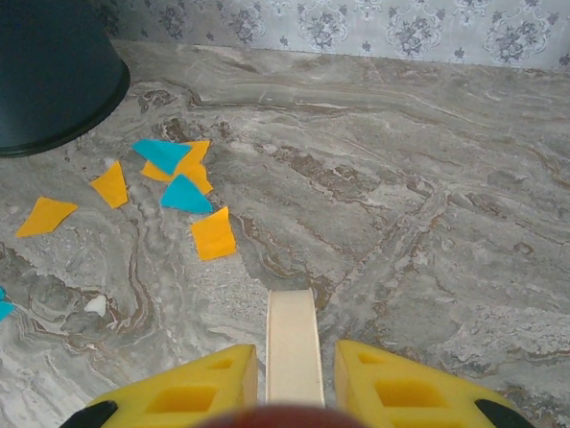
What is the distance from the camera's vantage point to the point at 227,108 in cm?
47.6

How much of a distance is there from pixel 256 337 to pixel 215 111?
0.29m

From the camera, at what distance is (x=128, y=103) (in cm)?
51.1

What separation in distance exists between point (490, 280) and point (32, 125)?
0.52m

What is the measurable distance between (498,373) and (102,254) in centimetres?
35.5

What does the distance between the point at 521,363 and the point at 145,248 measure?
0.33m

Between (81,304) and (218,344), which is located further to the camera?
(81,304)

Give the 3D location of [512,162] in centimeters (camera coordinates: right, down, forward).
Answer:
(22.9, -5.2, 37.0)

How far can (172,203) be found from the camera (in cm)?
39.2

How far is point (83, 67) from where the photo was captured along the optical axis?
0.46 meters

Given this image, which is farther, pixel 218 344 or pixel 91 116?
pixel 91 116

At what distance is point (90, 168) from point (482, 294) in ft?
1.41

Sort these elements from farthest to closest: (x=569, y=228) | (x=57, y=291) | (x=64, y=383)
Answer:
1. (x=57, y=291)
2. (x=569, y=228)
3. (x=64, y=383)

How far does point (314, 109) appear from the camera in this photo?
0.45m

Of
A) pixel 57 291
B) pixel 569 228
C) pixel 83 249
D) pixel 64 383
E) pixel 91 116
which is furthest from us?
pixel 91 116

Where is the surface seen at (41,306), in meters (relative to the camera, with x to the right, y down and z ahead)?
(-0.222, 0.084, 0.341)

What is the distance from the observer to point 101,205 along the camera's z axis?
15.96 inches

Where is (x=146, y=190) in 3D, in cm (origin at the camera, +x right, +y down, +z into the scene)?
(-15.1, -2.6, 41.1)

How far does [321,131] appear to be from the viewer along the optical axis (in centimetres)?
43.0

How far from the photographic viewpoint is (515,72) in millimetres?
449

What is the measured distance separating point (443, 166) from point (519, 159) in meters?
0.07

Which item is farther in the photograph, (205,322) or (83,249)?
(83,249)

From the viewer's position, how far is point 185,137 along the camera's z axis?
17.85 inches
